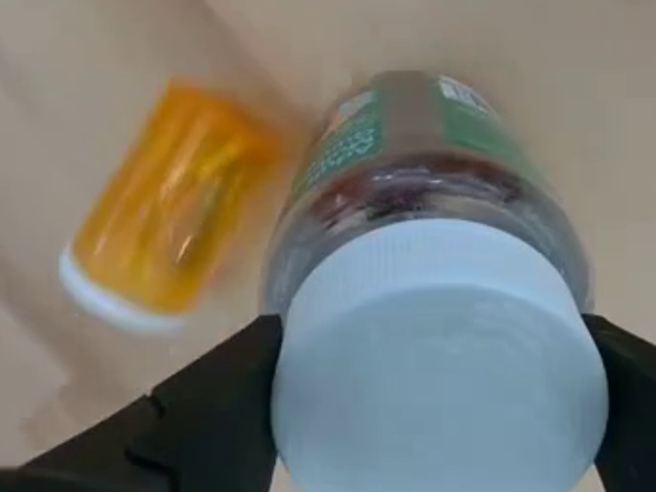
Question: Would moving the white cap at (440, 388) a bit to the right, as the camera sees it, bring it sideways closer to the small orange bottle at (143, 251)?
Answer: no

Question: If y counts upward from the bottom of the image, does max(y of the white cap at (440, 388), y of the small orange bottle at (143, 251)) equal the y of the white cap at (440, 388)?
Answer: no

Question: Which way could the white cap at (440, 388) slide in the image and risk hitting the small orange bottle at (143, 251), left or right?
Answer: left

